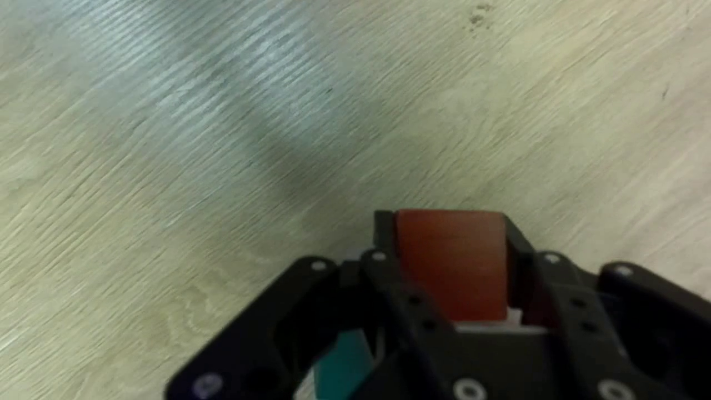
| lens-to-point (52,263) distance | 25.4cm |
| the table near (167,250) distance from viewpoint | 26.3cm |
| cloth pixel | no cloth visible |
